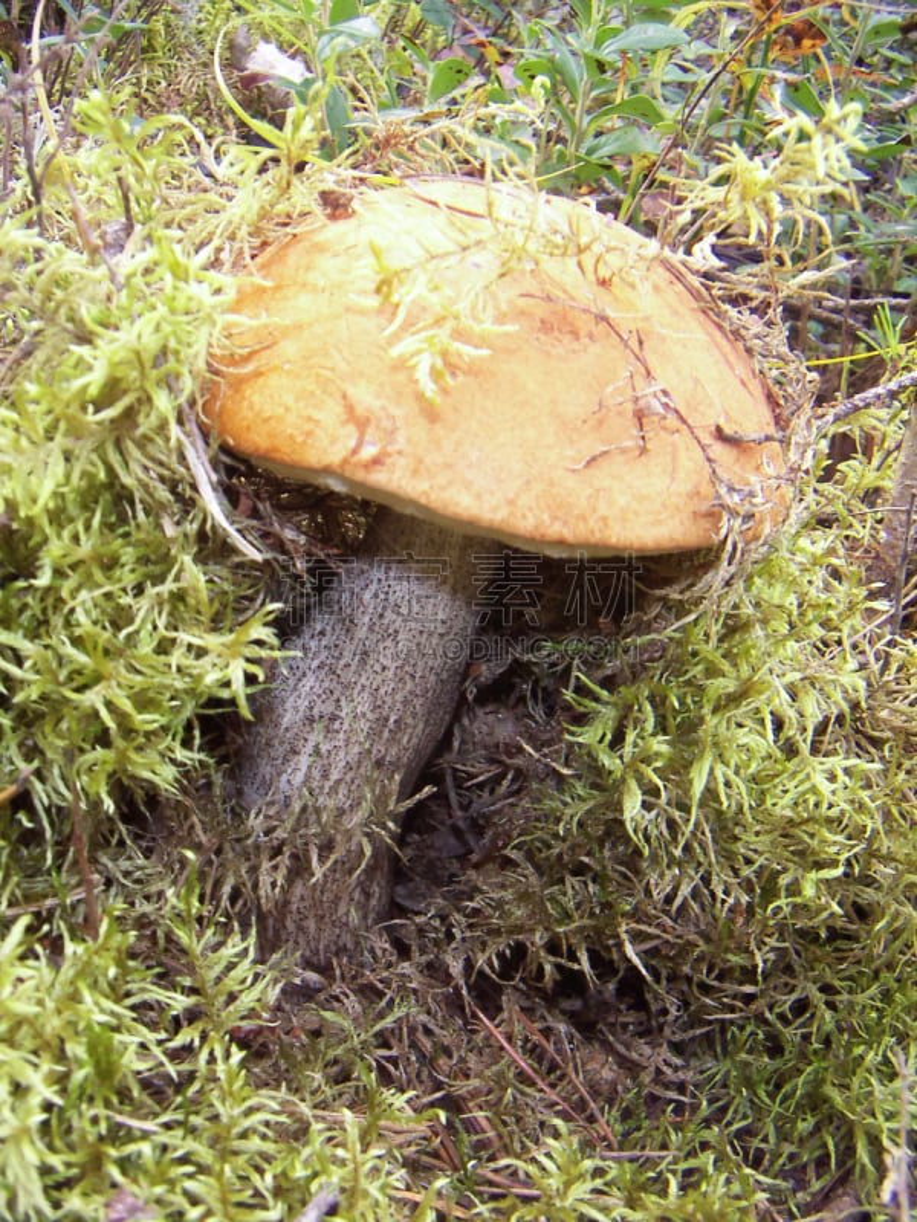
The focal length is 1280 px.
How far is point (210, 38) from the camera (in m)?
0.386
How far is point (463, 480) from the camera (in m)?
0.208
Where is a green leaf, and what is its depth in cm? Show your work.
Pixel: (642, 40)
Edges: (595, 52), (683, 31)
Size in the image = sqrt((683 - 595)^2 + (52 - 31)^2) = 90 px
Real size ≈ 2.1 cm
Distance from the camera = focal length * real size / size in the image = 1280 * 2.1 / 90 = 29.9 cm
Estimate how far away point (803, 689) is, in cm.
27.5
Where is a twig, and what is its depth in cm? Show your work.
Pixel: (554, 1092)
Edges: (471, 1007), (638, 1160)
Size in the image = sqrt((638 - 471)^2 + (1160 - 1007)^2) = 226 px
Real size ≈ 4.5 cm
Distance from the camera = focal length * real size / size in the image = 1280 * 4.5 / 226 = 25.5 cm
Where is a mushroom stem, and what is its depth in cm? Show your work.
Pixel: (353, 733)
Edges: (286, 947), (421, 520)
Size in the image = sqrt((421 - 286)^2 + (947 - 520)^2) = 448 px
Real size ≈ 9.4 cm
Distance from the camera = focal length * real size / size in the image = 1280 * 9.4 / 448 = 26.9 cm
